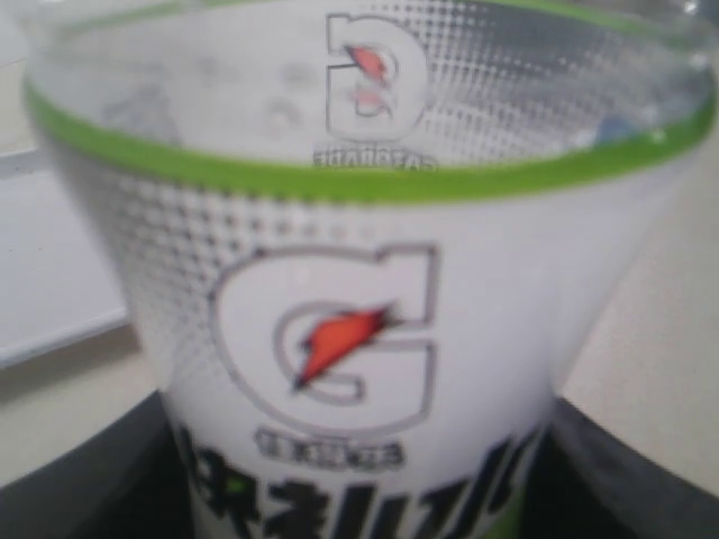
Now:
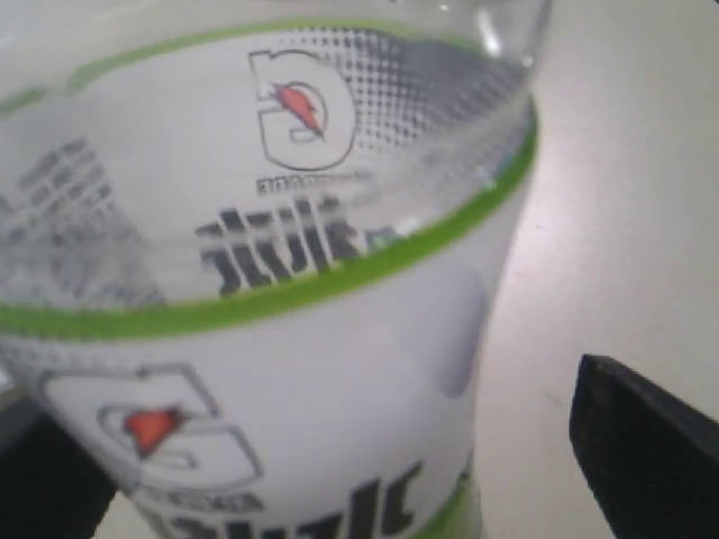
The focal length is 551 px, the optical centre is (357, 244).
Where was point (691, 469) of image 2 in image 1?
on the gripper
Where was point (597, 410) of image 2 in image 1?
on the gripper
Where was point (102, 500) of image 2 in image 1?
on the gripper
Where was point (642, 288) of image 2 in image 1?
[670, 324]
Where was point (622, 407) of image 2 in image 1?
on the gripper
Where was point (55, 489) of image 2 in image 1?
on the gripper
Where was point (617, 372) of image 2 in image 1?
on the gripper
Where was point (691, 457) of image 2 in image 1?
on the gripper
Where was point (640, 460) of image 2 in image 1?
on the gripper
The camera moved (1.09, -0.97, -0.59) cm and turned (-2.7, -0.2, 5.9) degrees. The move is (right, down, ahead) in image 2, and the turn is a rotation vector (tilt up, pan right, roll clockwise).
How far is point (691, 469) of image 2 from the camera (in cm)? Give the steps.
In image 1: it moves with the camera, so can't triangulate
Estimated depth ≈ 8.1 cm
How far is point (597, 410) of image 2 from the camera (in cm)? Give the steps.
In image 1: it moves with the camera, so can't triangulate
Estimated depth ≈ 10.7 cm
